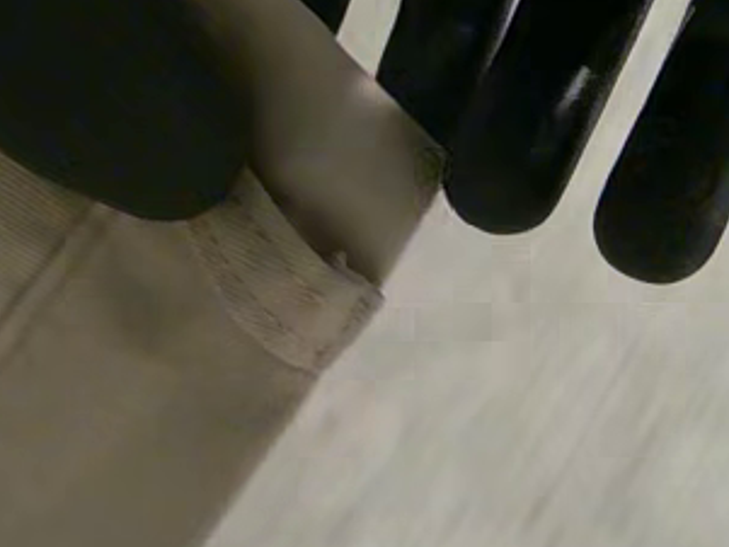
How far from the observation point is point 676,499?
0.536 meters

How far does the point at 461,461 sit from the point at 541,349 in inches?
3.47

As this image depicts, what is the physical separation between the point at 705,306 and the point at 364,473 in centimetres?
24.4

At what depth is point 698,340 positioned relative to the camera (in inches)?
23.20

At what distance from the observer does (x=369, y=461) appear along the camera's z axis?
537 millimetres

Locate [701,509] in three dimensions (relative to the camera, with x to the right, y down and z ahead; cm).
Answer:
(18.8, 13.2, 53.3)

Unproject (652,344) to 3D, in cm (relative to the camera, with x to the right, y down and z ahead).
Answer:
(17.7, 4.4, 58.6)

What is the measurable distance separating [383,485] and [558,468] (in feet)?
0.327

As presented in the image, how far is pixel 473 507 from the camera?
527 mm

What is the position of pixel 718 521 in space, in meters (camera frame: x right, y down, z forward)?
(0.197, 0.138, 0.531)

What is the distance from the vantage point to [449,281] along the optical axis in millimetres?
600

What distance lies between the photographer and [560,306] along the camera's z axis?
59.6 cm

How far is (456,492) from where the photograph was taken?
0.531m

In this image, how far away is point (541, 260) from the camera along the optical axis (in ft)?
2.008

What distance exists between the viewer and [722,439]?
0.556 metres
